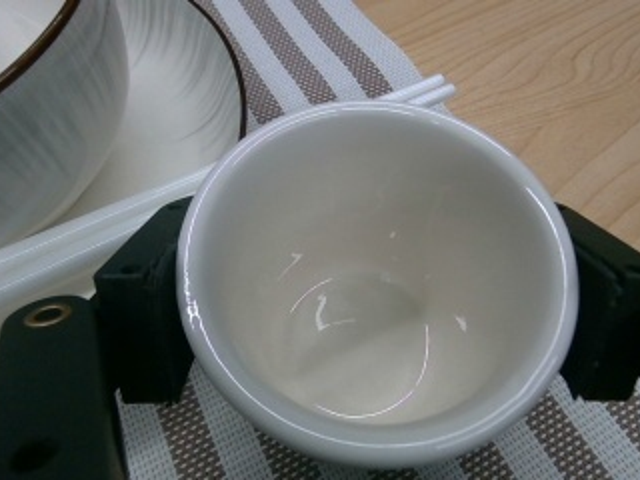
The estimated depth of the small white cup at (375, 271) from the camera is 12.0 cm.
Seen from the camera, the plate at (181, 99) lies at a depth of 16.5 cm.
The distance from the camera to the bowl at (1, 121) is 8.4 cm.
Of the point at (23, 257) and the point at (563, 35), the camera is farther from the point at (563, 35).
